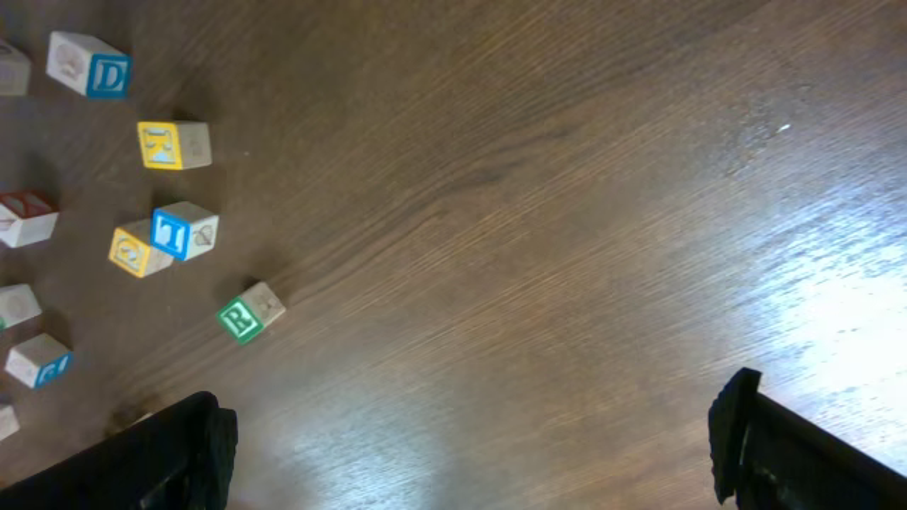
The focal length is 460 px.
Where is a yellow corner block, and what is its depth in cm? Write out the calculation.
Position in the image: (159, 133)
Opposite edges: (157, 122), (163, 169)
Span in pixels = √((163 − 157)² + (169 − 122)²) = 47 px
Real span ≈ 3.0 cm
Distance = focal length × real span / span in pixels = 460 × 3.0 / 47 = 29.4 cm
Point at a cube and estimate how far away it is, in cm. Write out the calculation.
Position in the image: (252, 310)
Opposite edges: (228, 331), (272, 295)
Span in pixels = √((272 − 228)² + (331 − 295)²) = 57 px
Real span ≈ 4.1 cm
Distance = focal length × real span / span in pixels = 460 × 4.1 / 57 = 33.1 cm
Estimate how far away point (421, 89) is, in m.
0.289
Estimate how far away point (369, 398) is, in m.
0.374
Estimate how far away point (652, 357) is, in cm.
31.4
